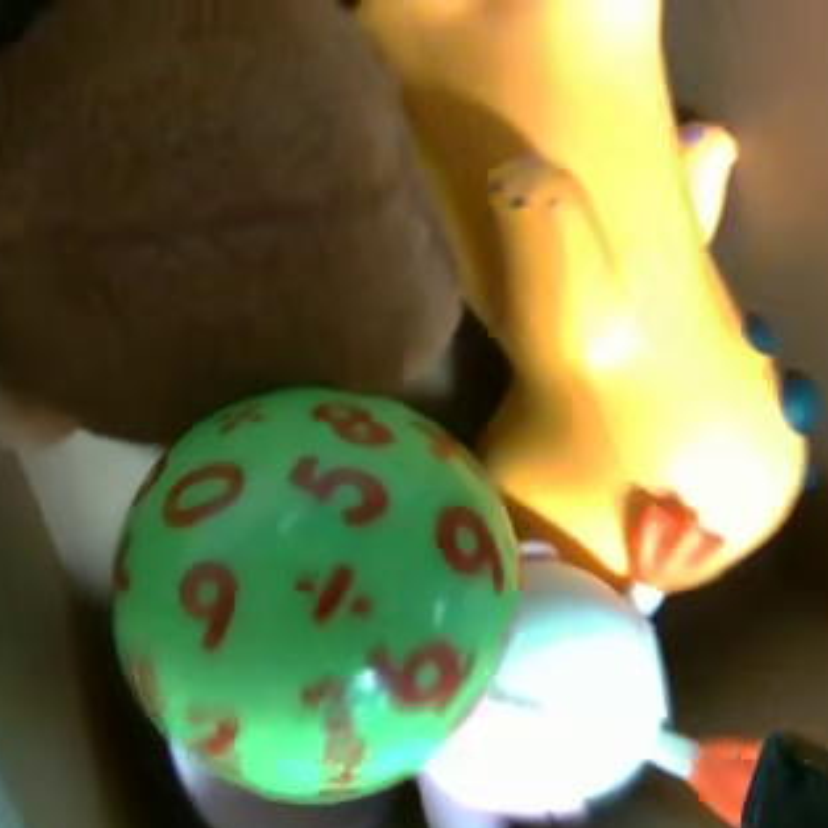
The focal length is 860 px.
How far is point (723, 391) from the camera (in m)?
0.16
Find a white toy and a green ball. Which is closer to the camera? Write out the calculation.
White toy: pixel (562, 737), depth ≈ 15.2 cm
Green ball: pixel (315, 565), depth ≈ 11.3 cm
Depths: 11.3 < 15.2
Closer to the camera: green ball
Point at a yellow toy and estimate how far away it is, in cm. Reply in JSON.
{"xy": [644, 446], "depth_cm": 15.8}
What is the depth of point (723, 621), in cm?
22.0
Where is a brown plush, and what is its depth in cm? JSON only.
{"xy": [164, 228], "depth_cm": 13.1}
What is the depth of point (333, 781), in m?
0.12
